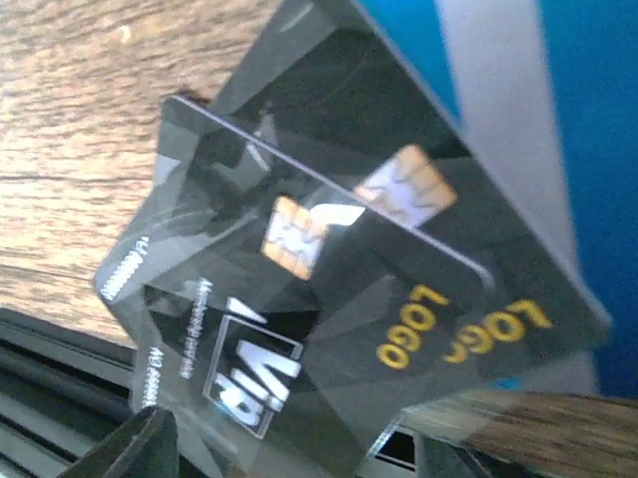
What's the length of the vector from the surface at (136, 136) to the surface at (207, 213)?
Answer: 19 mm
Depth to the surface at (207, 213), please.
Options: 241 mm | 423 mm | 137 mm | 78 mm
Answer: 78 mm
Checking: how far is the surface at (209, 215) from my camera right now?
Options: 234 mm | 135 mm | 45 mm | 78 mm
Answer: 78 mm
Need to know if the surface at (209, 441) is further from the camera than the surface at (590, 4).
Options: Yes | No
Answer: Yes
Is the surface at (183, 394) in front of the surface at (136, 136), as seen from the camera?
Options: Yes | No
Answer: No
The surface at (161, 467) — depth?
Options: 88 mm | 192 mm
Answer: 88 mm
How far does the surface at (183, 394) sit from the surface at (161, 467)?
Answer: 18 mm
